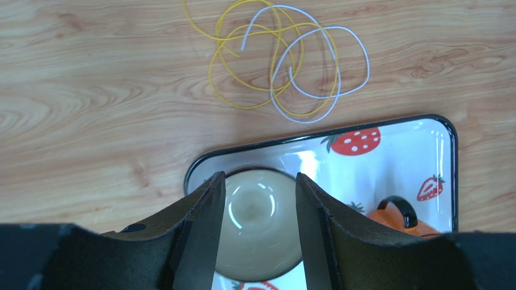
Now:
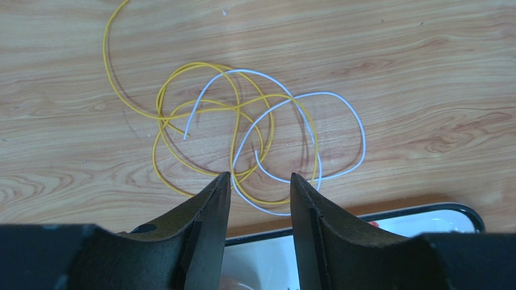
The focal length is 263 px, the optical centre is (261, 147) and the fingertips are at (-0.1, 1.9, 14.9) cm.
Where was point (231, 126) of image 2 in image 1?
[272, 50]
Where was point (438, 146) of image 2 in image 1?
[420, 73]
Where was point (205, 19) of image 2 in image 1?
out of view
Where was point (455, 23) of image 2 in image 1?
out of view
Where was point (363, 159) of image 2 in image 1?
[367, 81]
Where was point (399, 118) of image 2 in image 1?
[392, 50]
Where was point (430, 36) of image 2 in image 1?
out of view
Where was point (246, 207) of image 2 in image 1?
[280, 118]
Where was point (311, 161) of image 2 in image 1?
[329, 81]
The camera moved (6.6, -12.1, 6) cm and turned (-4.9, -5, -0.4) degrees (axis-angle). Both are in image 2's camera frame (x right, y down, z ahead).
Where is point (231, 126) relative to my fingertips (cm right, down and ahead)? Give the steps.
In image 1: (272, 50)
Lens distortion: small
Corrected for the turn = (272, 50) rotated by (4.9, 5, 0.4) degrees = (297, 23)
Disparity in y = 23 - 126 = -103 px
Pixels from centre = 23 - 147 = -124 px
Depth = (focal length * move down - pixels from centre * move ahead) / disparity = (263 * (-12.1) - (-124) * 6) / (-103) = (-3182.3 - (-744)) / (-103) = -2438.3 / (-103) = 23.7 cm
Right of the camera = (x - centre x) * depth / focal length = (231 - 261) * 23.7 / 263 = -2.7 cm
Down from the camera = (y - centre y) * depth / focal length = (126 - 147) * 23.7 / 263 = -1.9 cm
From the fingertips = (right, down, depth) - fingertips = (-2.7, -1.9, 23.7) - (-0.1, 1.9, 14.9) = (-2.6, -3.8, 8.8) cm
Between the fingers? no
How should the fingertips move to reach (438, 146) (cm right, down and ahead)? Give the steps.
In image 1: (420, 73)
Lens distortion: small
Corrected for the turn = (420, 73) rotated by (4.9, 5, 0.4) degrees = (459, 44)
Disparity in y = 44 - 146 = -102 px
Pixels from centre = 44 - 147 = -103 px
Depth = (focal length * move down - pixels from centre * move ahead) / disparity = (263 * (-12.1) - (-103) * 6) / (-102) = (-3182.3 - (-618)) / (-102) = -2564.3 / (-102) = 25.1 cm
Right of the camera: about 17.1 cm
Down from the camera: about -0.1 cm
From the fingertips = (right, down, depth) - fingertips = (17.1, -0.1, 25.1) - (-0.1, 1.9, 14.9) = (17.2, -2.0, 10.2) cm
Between the fingers? no
